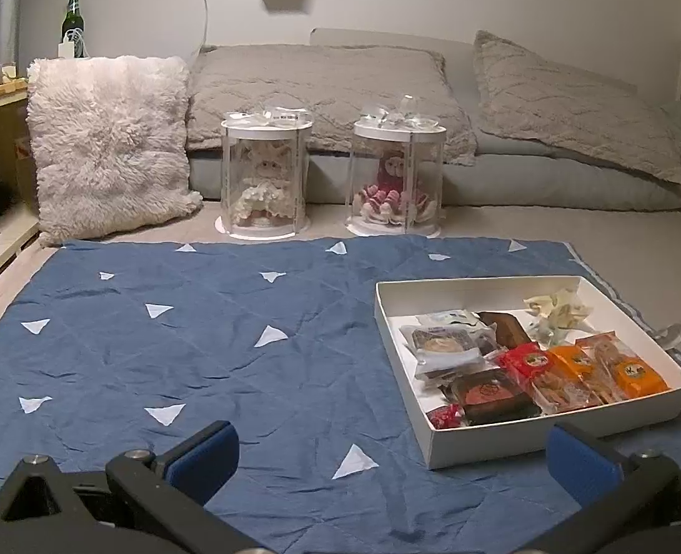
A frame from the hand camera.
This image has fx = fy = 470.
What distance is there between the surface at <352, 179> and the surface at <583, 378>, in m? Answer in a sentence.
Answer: The segment joining the surface at <352, 179> and the surface at <583, 378> has a length of 0.647 m.
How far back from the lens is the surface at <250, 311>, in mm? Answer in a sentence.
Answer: Looking through the camera, the surface at <250, 311> is about 616 mm away.
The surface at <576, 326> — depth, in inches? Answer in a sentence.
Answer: The camera is separated from the surface at <576, 326> by 23.3 in.
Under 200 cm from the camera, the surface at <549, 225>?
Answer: yes
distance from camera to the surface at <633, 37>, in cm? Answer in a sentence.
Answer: The z-distance from the camera to the surface at <633, 37> is 128.8 cm.
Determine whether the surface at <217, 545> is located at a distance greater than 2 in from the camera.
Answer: yes
